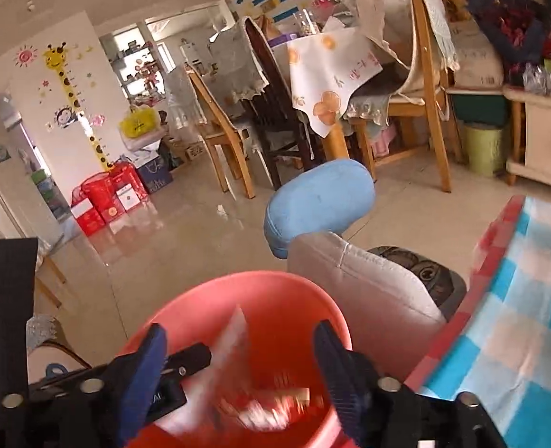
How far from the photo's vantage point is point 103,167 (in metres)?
2.653

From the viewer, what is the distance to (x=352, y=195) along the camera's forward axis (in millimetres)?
552

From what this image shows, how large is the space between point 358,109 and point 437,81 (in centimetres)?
41.3

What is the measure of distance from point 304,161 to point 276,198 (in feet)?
3.086

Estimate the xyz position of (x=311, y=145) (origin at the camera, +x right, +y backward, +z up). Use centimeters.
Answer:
(17.5, -135.6, 37.5)

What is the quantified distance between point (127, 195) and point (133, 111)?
3.073 ft

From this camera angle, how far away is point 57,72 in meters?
2.094

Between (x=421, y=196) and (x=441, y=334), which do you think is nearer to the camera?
(x=441, y=334)

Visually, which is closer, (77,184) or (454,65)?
(454,65)

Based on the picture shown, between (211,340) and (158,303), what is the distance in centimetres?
99.1

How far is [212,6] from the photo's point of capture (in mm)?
3617

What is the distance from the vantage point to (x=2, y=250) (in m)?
0.084

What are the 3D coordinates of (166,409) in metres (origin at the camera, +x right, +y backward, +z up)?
(-0.046, -0.103, -0.082)

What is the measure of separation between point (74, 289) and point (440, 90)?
2.390 meters

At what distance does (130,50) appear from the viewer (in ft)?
10.264

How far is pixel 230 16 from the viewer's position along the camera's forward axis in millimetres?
3730

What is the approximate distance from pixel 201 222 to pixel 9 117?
10.064ft

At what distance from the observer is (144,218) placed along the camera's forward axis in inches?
85.47

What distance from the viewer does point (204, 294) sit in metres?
0.278

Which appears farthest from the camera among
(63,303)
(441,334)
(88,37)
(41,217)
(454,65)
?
(41,217)

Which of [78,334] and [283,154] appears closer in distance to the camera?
[78,334]

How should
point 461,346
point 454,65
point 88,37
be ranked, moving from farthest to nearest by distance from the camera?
point 88,37, point 454,65, point 461,346

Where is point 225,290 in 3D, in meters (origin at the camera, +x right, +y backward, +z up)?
(-0.049, -0.278, -0.065)
